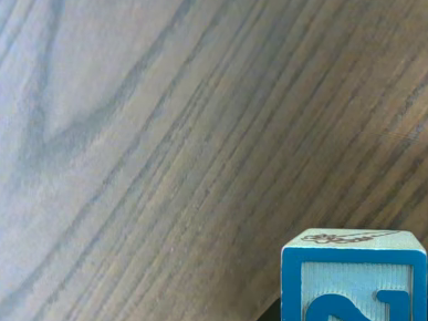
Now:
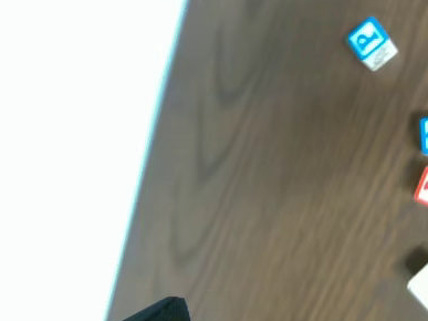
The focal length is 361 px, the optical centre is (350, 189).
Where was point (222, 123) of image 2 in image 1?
[112, 22]
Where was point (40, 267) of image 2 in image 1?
out of view
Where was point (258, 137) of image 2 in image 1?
[196, 101]
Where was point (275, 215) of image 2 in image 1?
out of view
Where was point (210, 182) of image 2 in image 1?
[49, 174]
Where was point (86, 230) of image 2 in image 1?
out of view
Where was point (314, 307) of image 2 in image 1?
out of view
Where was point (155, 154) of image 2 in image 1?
out of view
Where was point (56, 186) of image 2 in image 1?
out of view
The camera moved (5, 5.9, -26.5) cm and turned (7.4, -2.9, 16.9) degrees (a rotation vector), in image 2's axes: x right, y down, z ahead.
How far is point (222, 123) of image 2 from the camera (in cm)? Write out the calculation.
Same point in image 1: (112, 22)
Lens distortion: small
Corrected for the turn = (112, 22) rotated by (-7.4, 2.9, -16.9) degrees = (117, 147)
Parallax in x = 117 - 222 = -105 px
Pixels from centre = 117 - 350 = -233 px
Depth = (focal length × move right - pixels from centre × move ahead) / parallax = (361 × 5 - (-233) × (-26.5)) / (-105) = (1805 - 6174.5) / (-105) = -4369.5 / (-105) = 41.6 cm
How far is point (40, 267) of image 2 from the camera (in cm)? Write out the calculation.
Same point in image 1: out of view, so can't triangulate
Depth by eye ≈ 41.0 cm
